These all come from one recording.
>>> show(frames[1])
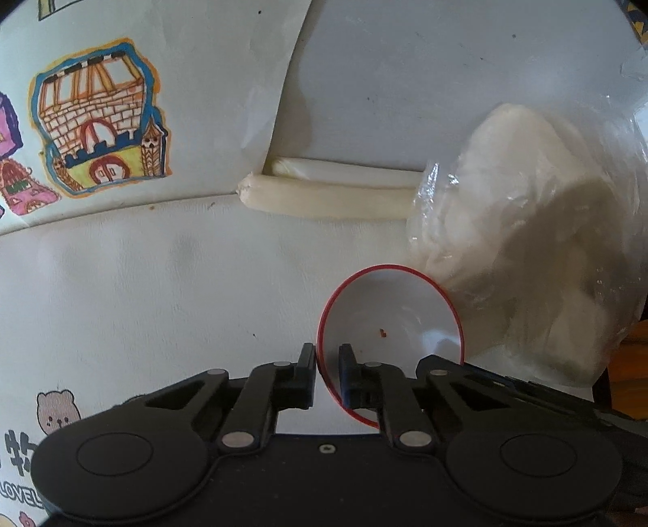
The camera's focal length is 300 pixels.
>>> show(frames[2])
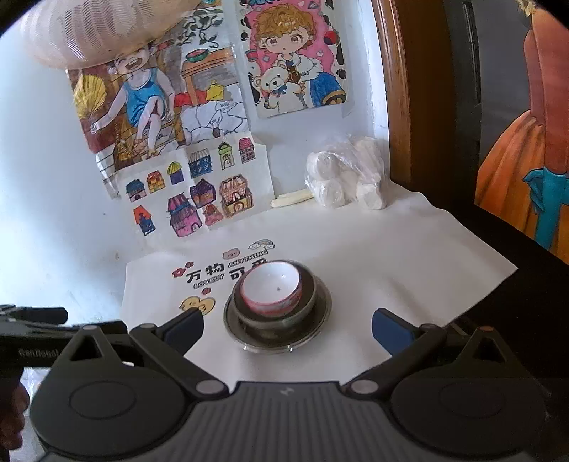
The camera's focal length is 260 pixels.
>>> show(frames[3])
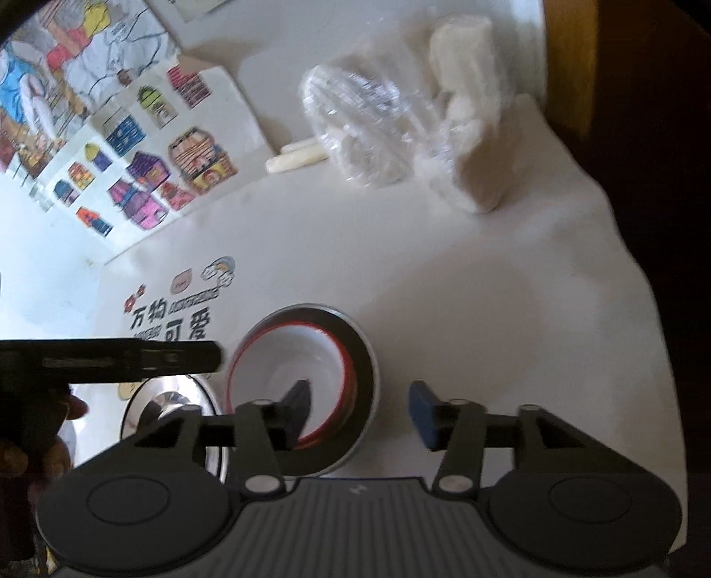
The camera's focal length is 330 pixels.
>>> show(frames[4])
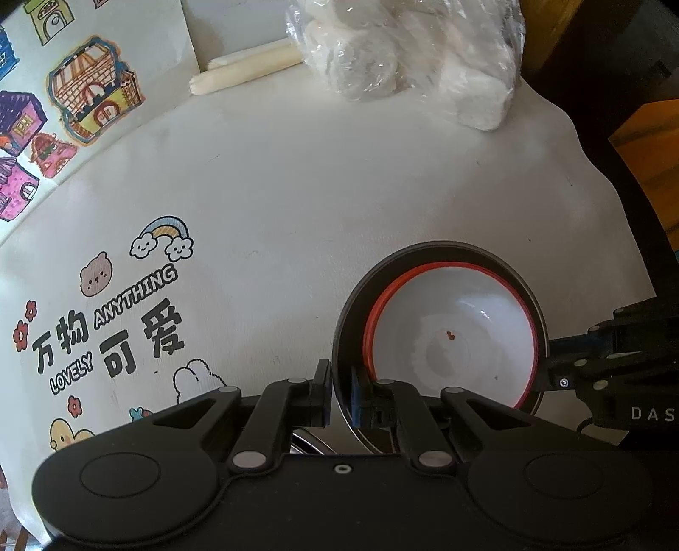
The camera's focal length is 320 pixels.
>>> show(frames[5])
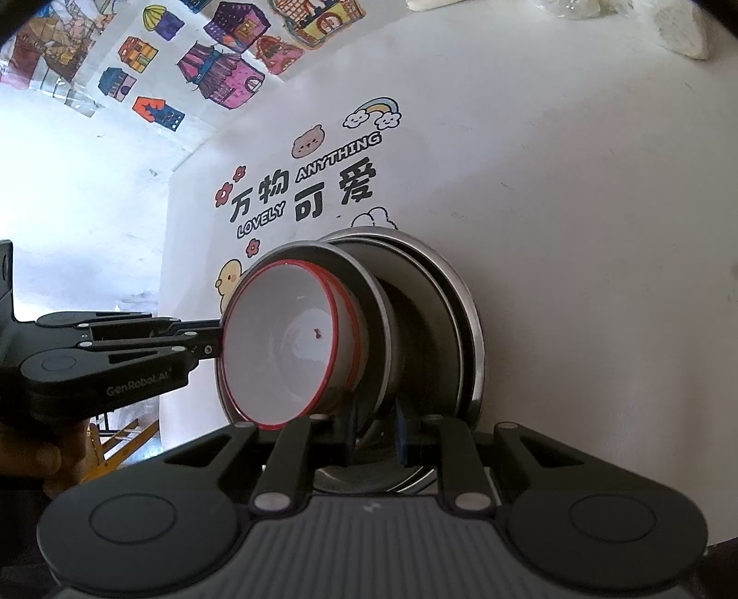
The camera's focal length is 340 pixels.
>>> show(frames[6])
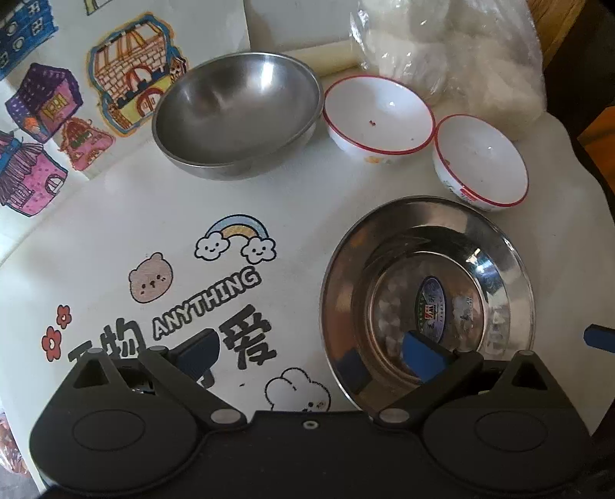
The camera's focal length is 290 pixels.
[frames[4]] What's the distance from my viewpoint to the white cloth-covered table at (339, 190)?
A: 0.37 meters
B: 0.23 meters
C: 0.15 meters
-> B
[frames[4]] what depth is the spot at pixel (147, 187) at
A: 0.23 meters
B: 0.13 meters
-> A
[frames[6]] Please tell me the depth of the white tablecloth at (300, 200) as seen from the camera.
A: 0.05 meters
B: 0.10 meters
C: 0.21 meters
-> C
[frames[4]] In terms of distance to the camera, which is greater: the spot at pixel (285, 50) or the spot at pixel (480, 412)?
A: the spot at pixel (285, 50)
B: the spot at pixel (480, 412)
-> A
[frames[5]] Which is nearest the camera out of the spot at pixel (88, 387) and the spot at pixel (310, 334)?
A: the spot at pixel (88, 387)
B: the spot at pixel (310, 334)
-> A
